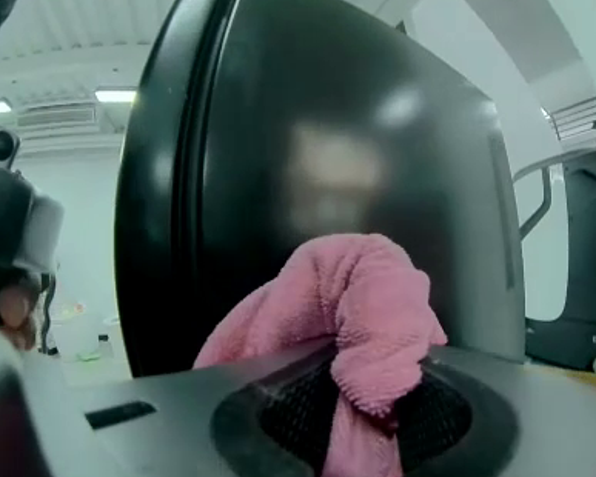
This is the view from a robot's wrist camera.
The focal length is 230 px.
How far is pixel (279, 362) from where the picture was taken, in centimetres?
8.4
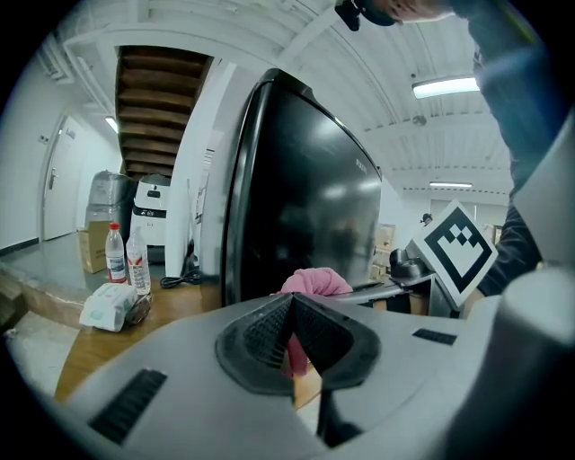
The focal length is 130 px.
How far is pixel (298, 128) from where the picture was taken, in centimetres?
14.9
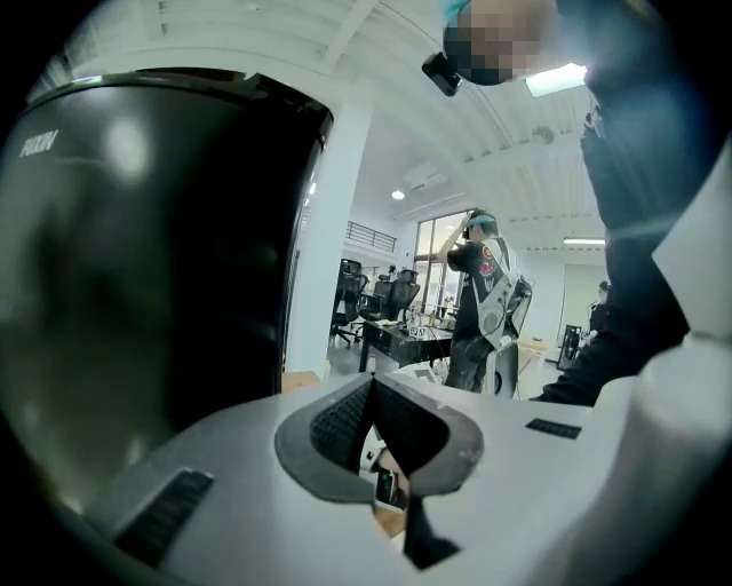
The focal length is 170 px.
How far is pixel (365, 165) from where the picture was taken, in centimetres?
488.1
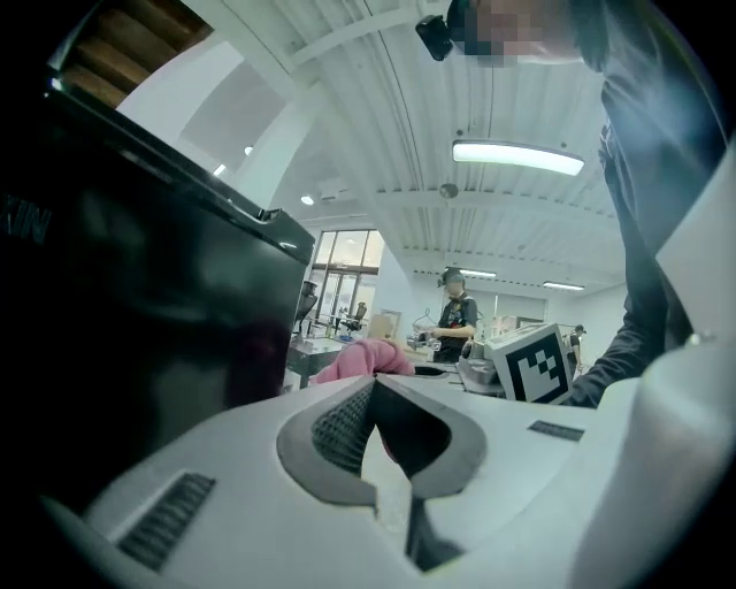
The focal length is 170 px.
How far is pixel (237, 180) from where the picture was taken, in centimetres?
77.2
